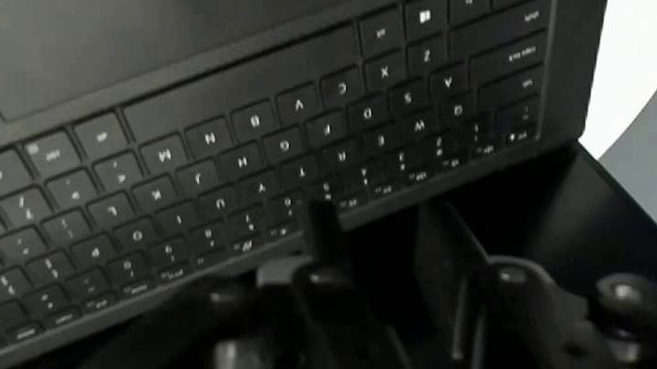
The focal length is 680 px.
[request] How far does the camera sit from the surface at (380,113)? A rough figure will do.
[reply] 29 cm
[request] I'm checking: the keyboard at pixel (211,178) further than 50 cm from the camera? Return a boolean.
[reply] false
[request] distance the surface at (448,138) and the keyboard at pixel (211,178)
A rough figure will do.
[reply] 11 cm
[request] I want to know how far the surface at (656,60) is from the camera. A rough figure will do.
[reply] 35 cm
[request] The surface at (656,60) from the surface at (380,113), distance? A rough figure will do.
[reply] 15 cm
